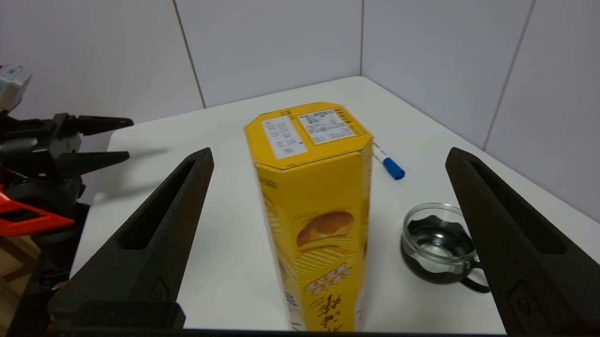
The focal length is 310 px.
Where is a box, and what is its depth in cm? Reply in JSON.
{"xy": [309, 141], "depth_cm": 15.0}
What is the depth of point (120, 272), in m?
0.067
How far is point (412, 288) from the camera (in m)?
0.317
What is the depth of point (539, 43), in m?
0.368
